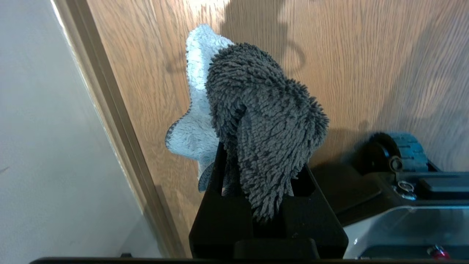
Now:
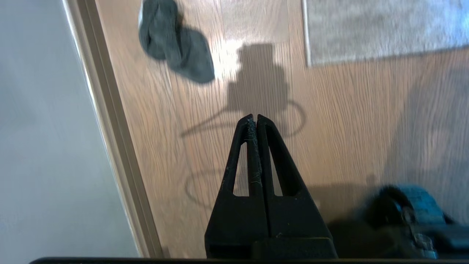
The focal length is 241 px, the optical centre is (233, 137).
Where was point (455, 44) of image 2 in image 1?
out of view
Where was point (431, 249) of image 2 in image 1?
[411, 195]
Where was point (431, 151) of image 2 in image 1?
[428, 99]
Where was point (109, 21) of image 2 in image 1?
out of view
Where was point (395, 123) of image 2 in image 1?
[398, 68]
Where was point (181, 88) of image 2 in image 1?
[167, 19]
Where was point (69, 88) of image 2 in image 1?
[31, 16]
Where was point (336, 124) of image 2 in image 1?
[337, 68]
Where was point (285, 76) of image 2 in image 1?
[286, 10]
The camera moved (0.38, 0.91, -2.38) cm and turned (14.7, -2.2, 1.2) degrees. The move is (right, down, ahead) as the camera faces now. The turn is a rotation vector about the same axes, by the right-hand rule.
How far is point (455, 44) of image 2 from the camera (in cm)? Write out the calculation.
Same point in image 1: out of view, so can't triangulate
Depth ~ 45.5 cm
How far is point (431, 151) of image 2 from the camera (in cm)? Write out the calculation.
Same point in image 1: (428, 99)
Lens distortion: small
Corrected for the turn = (428, 99) rotated by (-14.7, 2.2, -1.2) degrees = (442, 157)
Shift in x = 442 - 431 = 11 px
Pixels from centre = 442 - 233 = 209 px
Depth = (focal length * move right - pixels from centre * move ahead) / shift = (241 * 0.38 - 209 * (-2.38)) / 11 = (91.58 - (-497.42)) / 11 = 589 / 11 = 53.5 cm
